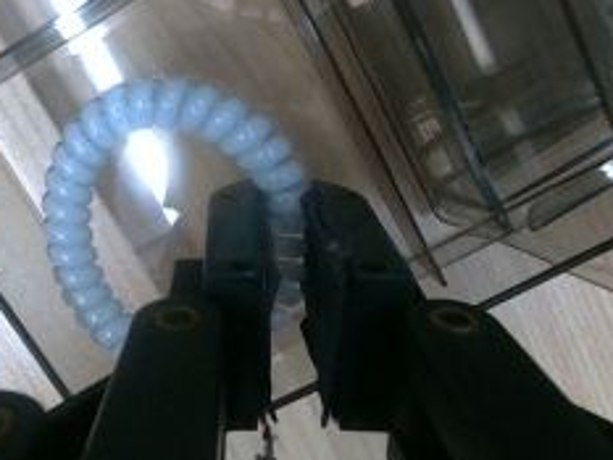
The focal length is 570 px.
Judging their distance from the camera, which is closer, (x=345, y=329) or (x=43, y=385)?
(x=345, y=329)

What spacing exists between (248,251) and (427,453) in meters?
0.034

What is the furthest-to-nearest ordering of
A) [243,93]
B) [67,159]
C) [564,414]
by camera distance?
[243,93] > [67,159] > [564,414]

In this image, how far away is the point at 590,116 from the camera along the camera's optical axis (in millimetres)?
163

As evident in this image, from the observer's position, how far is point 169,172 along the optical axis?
141mm

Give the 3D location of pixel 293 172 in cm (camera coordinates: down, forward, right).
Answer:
(-1.0, 9.9, -0.3)

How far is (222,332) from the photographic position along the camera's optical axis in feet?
0.231

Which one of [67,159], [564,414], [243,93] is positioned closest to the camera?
[564,414]

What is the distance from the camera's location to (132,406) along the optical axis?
5.6 cm

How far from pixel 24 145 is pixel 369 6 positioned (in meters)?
0.092

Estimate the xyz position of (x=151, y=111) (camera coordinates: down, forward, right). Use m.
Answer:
(-0.019, 0.087, -0.025)

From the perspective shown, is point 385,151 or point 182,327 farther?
point 385,151

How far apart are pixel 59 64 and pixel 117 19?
0.018m

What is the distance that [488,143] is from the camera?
0.522 feet

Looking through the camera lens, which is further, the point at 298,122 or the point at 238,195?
the point at 298,122

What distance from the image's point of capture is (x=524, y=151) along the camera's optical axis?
16.2 cm

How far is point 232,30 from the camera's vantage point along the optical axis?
5.37 inches

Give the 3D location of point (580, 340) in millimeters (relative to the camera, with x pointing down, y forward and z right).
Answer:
(32, 180, 78)

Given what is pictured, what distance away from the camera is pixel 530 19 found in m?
0.153

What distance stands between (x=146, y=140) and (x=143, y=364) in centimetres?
8.6

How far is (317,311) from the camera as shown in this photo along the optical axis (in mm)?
91

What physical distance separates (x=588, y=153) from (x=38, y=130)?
14.5 cm

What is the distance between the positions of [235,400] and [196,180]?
2.96 inches
